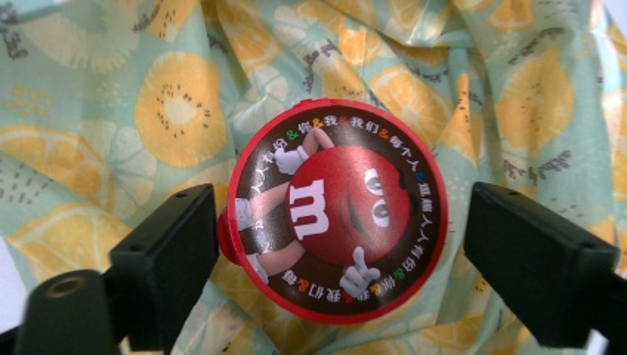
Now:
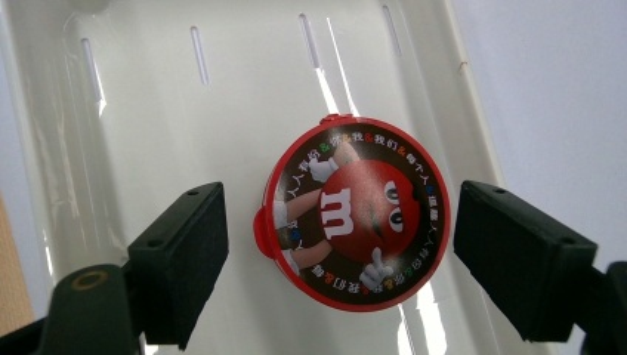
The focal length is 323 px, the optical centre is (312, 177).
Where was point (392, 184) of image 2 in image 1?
moved
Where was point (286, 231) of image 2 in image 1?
moved
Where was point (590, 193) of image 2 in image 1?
out of view
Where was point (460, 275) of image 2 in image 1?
out of view
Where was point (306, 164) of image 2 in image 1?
moved
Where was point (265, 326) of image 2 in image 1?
out of view
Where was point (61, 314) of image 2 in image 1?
on the gripper
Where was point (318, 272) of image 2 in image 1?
moved
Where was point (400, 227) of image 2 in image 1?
moved
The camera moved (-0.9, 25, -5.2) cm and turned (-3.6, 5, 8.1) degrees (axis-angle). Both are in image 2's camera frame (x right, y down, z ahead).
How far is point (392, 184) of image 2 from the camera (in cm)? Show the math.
Same point in image 1: it moved, so can't triangulate
Depth: about 10.8 cm
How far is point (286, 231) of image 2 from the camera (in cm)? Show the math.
Same point in image 1: it moved, so can't triangulate
Depth: about 10.1 cm
